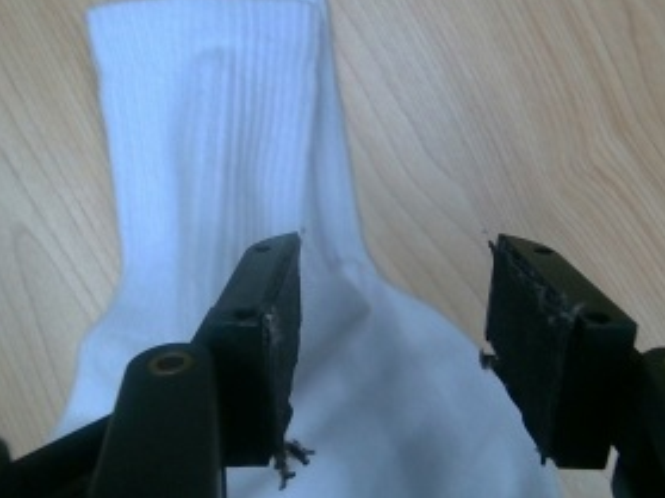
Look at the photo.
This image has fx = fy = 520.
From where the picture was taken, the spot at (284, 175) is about 168mm away.
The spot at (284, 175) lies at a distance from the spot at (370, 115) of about 36mm.
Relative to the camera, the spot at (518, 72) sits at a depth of 183mm.
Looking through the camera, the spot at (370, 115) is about 176mm away.
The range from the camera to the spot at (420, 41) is 181mm.
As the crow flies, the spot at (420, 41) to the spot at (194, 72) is 78mm.
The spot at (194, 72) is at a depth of 170mm.
